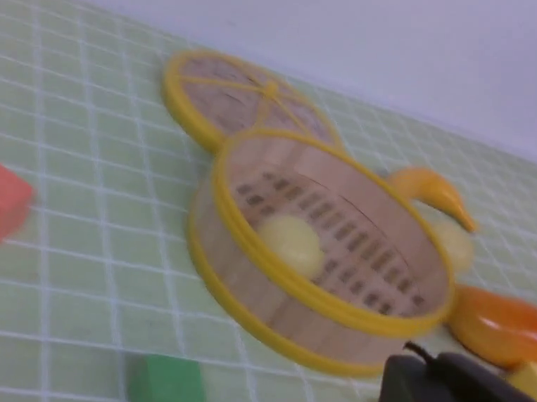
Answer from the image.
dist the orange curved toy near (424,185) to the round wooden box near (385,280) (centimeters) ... 22.5
